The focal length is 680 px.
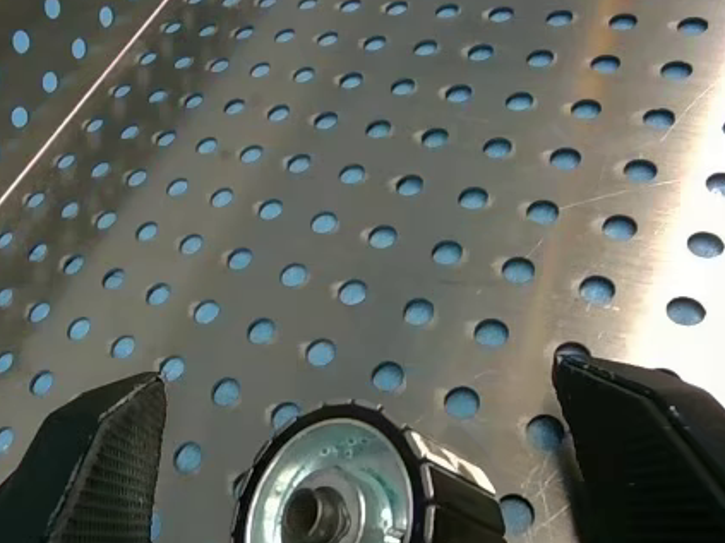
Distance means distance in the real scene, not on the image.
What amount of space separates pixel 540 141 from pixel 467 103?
2.4cm

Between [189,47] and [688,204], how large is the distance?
0.524ft

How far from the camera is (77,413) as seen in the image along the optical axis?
8.1 centimetres

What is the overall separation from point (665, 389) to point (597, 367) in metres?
0.018

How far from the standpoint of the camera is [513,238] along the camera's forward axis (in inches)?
5.87

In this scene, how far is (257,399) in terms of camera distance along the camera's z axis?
0.459 ft

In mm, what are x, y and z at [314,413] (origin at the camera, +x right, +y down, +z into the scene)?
(-8, 23, 107)

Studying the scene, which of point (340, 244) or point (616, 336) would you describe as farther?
point (340, 244)

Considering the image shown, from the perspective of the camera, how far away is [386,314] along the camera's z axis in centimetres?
14.5

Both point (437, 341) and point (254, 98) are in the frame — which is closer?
point (437, 341)

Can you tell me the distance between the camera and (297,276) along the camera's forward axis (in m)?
0.158

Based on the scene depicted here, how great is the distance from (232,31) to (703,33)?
0.450 ft

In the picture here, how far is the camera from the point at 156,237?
176 mm

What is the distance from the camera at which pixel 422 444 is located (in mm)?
96

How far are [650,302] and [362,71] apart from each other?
104mm

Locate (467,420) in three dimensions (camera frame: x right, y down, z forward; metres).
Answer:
(0.019, 0.028, 0.128)

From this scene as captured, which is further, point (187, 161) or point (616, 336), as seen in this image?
point (187, 161)

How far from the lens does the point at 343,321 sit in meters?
0.147

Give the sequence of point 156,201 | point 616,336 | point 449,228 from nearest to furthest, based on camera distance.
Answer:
1. point 616,336
2. point 449,228
3. point 156,201

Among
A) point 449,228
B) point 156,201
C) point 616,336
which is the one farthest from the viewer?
point 156,201

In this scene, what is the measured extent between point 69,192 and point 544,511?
0.516ft

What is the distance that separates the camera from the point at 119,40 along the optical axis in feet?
0.746

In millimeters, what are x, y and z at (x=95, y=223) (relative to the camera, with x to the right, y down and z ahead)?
(-77, -14, 186)
